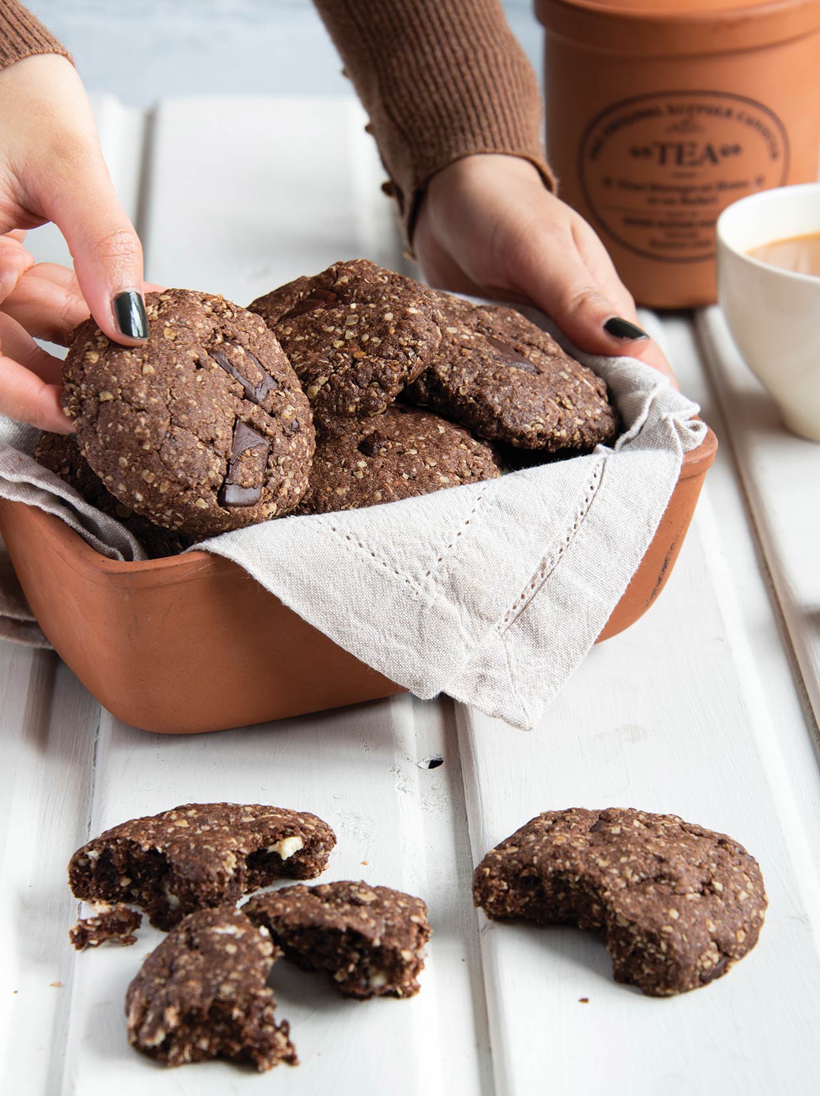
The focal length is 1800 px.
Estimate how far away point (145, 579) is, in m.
0.566
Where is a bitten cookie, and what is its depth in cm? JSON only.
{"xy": [633, 891], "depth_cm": 53.8}
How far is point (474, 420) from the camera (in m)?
0.623
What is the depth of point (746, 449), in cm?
77.8
